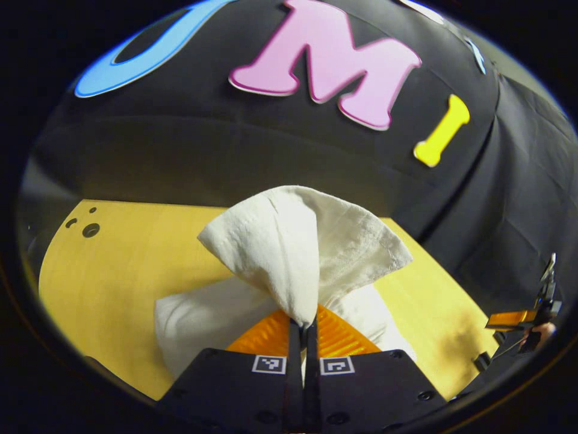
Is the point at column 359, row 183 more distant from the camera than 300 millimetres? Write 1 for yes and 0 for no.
1

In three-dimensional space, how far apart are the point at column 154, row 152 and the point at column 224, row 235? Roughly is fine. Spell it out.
Three hundred fifteen millimetres

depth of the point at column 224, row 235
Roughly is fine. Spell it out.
One hundred nine millimetres

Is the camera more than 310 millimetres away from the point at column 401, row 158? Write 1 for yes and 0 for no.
1

